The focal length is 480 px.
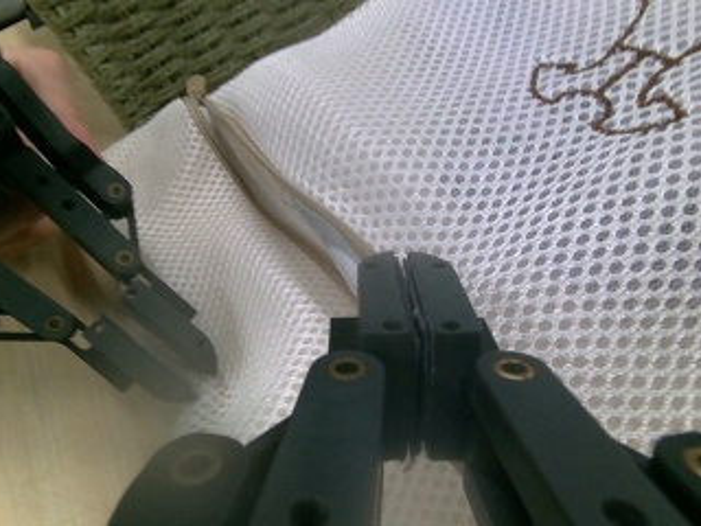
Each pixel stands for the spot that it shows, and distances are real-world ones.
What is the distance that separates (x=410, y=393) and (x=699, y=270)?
6.6cm

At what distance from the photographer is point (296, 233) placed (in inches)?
7.18

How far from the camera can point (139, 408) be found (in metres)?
0.174

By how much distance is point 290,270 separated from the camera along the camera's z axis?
17.7cm

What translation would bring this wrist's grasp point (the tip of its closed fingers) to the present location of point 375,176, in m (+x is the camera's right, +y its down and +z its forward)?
(-0.002, -0.037, 0.056)

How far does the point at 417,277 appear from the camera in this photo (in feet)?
0.308

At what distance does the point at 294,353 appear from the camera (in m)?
0.151

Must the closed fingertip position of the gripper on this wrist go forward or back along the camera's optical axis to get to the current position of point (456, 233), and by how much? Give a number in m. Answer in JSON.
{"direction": "forward", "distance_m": 0.033}

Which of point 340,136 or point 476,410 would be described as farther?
point 340,136

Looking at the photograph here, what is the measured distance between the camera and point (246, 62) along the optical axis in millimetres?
285

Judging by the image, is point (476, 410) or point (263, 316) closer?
point (476, 410)

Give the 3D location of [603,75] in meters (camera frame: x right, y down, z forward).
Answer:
(0.088, -0.065, 0.162)

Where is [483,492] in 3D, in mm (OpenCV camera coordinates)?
(19, 32, 67)

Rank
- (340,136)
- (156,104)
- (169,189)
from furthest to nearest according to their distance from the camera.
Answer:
(156,104) → (169,189) → (340,136)

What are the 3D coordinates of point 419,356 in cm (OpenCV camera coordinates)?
(1.2, 1.6, 8.1)

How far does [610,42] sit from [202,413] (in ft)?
0.629

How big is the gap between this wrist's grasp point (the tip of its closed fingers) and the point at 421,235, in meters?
0.041

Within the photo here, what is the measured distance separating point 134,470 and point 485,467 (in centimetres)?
13.7

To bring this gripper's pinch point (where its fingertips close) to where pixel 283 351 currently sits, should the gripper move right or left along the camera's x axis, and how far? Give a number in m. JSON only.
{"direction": "left", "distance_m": 0.032}

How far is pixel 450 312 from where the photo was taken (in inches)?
3.25

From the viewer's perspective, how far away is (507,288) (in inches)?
4.70

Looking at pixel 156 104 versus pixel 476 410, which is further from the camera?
pixel 156 104

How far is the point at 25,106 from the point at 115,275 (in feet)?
0.191

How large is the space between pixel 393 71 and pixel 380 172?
5.6cm

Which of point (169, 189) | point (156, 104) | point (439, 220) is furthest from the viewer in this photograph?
point (156, 104)

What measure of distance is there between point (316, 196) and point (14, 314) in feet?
0.336

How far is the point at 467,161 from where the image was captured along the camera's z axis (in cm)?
16.5
